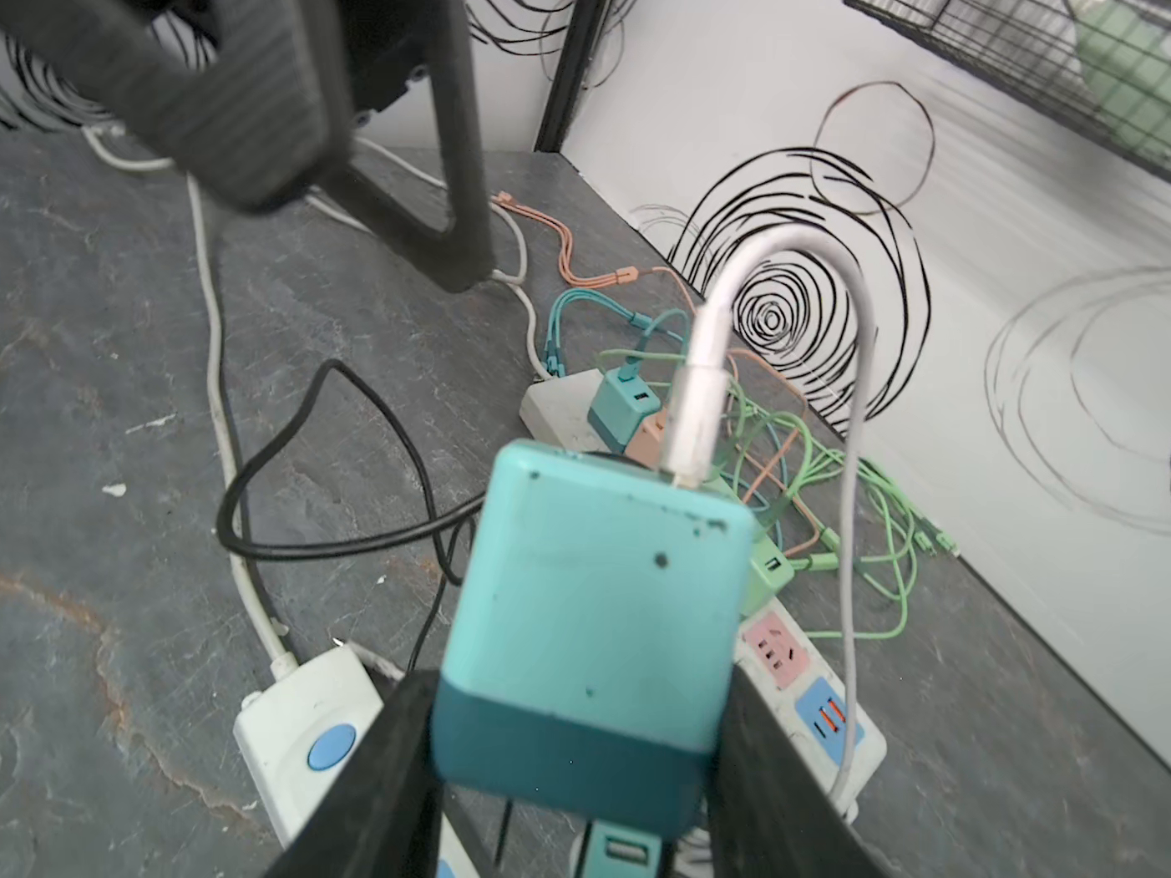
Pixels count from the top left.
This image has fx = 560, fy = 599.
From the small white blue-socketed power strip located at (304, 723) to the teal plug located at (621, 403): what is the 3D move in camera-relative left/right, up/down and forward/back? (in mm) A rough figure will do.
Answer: Right: 150 mm, up: 120 mm and forward: 149 mm
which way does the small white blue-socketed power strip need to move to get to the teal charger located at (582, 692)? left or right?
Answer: Right
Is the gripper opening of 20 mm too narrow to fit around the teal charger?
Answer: Yep
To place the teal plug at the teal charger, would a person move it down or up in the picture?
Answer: Down
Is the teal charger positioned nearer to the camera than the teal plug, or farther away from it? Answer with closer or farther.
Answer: Closer
